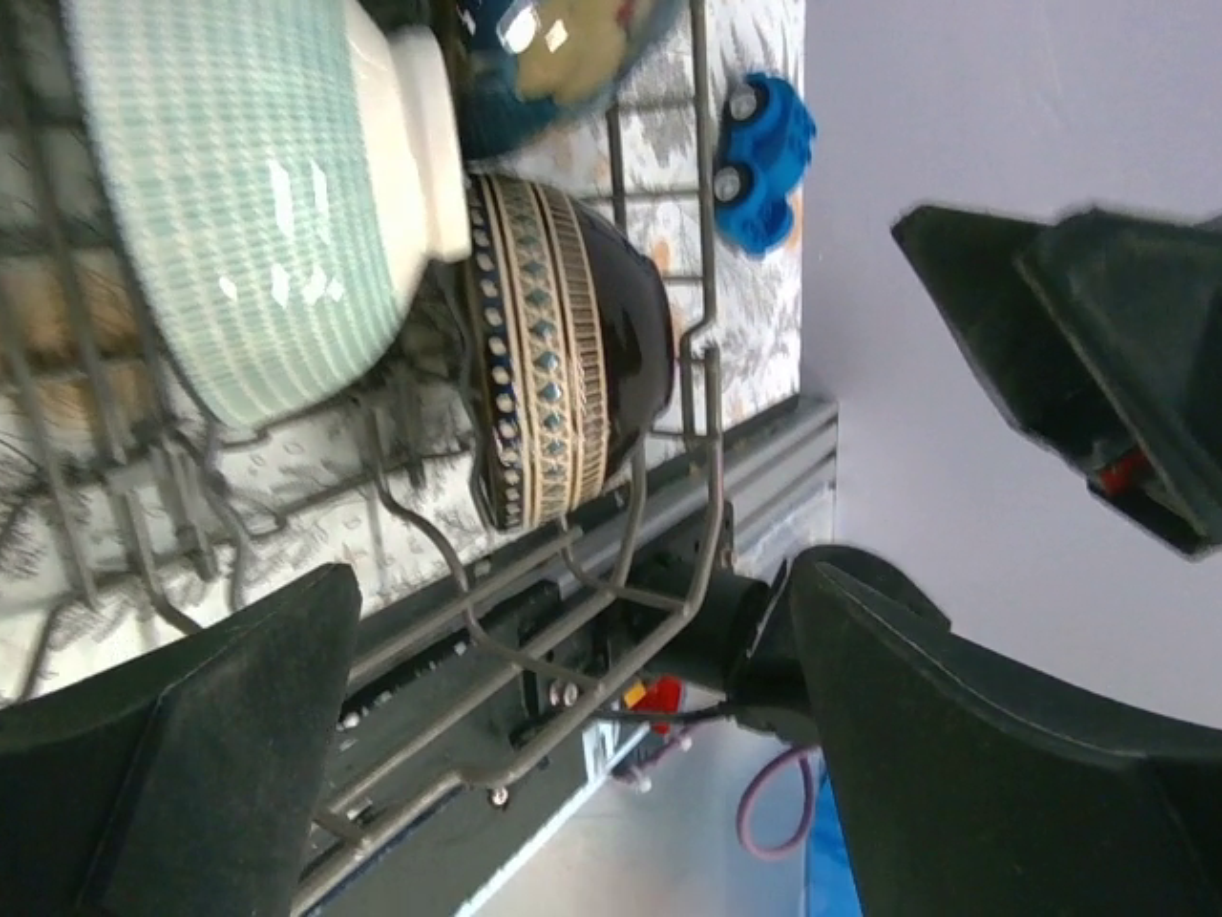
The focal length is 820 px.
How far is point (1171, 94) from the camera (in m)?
0.509
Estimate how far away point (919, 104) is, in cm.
58.6
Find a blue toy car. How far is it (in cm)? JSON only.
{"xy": [768, 128], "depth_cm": 45.8}
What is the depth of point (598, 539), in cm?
41.0
